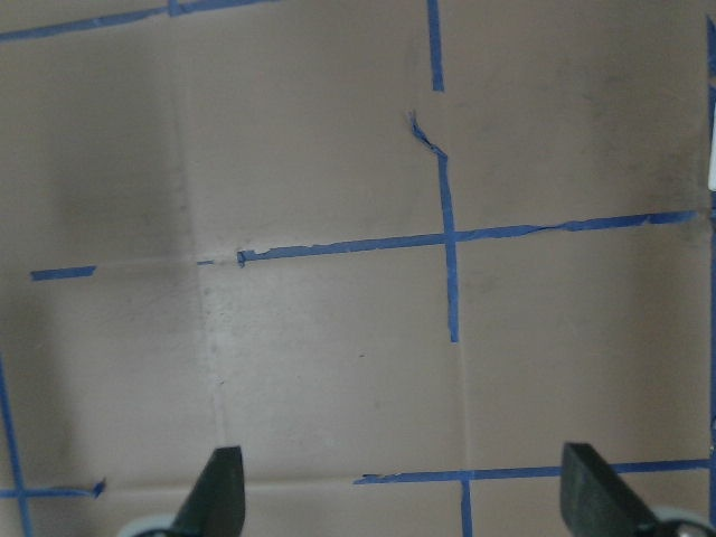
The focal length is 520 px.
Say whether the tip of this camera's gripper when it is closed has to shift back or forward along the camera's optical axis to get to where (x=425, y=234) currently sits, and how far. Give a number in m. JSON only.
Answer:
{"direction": "forward", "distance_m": 0.333}

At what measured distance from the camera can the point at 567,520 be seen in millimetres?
141

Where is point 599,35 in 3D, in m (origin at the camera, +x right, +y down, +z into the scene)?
(0.207, -0.203, 0.454)

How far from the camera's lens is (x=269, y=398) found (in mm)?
529

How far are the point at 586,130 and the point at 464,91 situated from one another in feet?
0.378

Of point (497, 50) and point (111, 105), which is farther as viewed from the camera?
point (111, 105)

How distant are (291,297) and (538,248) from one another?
24.2cm

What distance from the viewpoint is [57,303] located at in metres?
0.539

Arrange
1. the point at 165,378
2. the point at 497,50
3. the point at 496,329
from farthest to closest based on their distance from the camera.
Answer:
the point at 165,378
the point at 496,329
the point at 497,50

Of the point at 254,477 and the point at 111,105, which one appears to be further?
the point at 254,477

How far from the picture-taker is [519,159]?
1.558ft

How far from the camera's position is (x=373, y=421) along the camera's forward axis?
52.2 centimetres

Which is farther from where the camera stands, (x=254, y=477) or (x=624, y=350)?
(x=254, y=477)

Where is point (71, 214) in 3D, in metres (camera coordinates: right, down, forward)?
(-0.298, -0.052, 0.525)

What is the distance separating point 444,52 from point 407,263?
19.6cm

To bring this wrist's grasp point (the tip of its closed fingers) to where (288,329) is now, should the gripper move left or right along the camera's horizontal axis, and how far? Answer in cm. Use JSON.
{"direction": "left", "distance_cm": 8.7}

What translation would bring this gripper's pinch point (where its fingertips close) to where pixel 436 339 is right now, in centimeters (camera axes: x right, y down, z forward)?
(6.0, 1.2, 34.5)

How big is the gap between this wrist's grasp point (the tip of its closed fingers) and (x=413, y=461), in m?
0.391

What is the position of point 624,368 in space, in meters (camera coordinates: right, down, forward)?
(0.247, 0.098, 0.491)

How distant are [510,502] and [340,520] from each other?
0.575ft

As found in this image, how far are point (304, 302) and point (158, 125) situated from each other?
22.4 centimetres

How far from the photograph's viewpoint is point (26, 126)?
0.517 meters

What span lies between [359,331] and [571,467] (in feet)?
1.241

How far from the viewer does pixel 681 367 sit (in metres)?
0.485

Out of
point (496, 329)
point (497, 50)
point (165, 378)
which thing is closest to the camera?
point (497, 50)

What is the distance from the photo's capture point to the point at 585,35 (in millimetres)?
456

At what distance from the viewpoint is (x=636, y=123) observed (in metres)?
0.461
